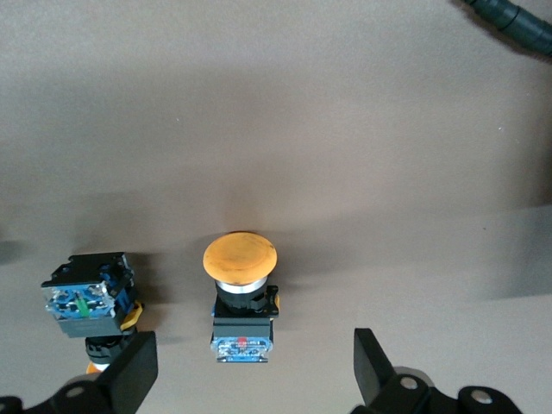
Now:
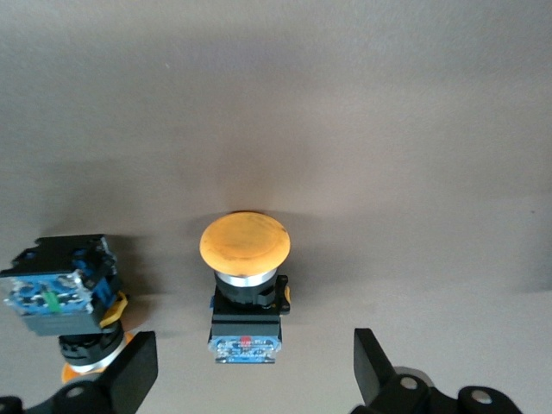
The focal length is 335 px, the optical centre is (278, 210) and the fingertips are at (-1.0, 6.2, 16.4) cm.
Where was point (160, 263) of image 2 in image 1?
[171, 276]
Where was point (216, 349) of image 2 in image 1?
[217, 349]
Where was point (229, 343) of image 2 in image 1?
[228, 344]
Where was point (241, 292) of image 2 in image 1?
[236, 298]
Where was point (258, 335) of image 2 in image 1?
[252, 336]
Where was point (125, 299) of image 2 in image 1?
[140, 307]
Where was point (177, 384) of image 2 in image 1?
[184, 385]
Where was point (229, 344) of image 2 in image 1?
[228, 344]
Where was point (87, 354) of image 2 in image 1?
[109, 353]
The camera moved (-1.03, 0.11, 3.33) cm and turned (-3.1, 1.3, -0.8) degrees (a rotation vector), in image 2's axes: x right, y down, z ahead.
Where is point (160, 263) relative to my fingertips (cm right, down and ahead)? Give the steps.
In image 1: (171, 276)
Lens distortion: small
Corrected for the turn = (171, 276) rotated by (3.1, -1.3, 0.8) degrees = (163, 256)
Shift in y = 256 - 263 = -7 px, too small to triangulate
Depth by eye ≈ 17.7 cm
Right of the camera = (x - centre x) · depth / focal length = (160 - 278) · 17.7 / 335 = -6.2 cm
Down from the camera = (y - centre y) · depth / focal length = (263 - 210) · 17.7 / 335 = 2.8 cm
From the fingertips = (right, down, depth) - fingertips = (-6.2, 2.8, 17.7) - (-1.0, 6.2, 16.4) = (-5.2, -3.4, 1.3) cm
If I closed now, would that point be between the fingertips? no
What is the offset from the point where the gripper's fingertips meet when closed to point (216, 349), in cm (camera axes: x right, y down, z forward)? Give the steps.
In image 1: (217, 349)
Lens distortion: small
Corrected for the turn = (217, 349) rotated by (3.1, -1.3, 0.8) degrees = (209, 328)
Shift in y = 328 - 349 = -21 px
Pixels from centre = 328 - 210 = 118 px
Depth = (focal length · move down - pixels from centre · move ahead) / shift = (335 · 0.11 - 118 · 3.33) / (-21) = (36.85 - 392.94) / (-21) = -356.09 / (-21) = 17.0 cm
Right of the camera = (x - centre x) · depth / focal length = (216 - 278) · 17.0 / 335 = -3.1 cm
Down from the camera = (y - centre y) · depth / focal length = (349 - 210) · 17.0 / 335 = 7.1 cm
From the fingertips = (right, down, depth) - fingertips = (-3.1, 7.1, 17.0) - (-1.0, 6.2, 16.4) = (-2.1, 0.9, 0.6) cm
If I closed now, would that point be between the fingertips? maybe
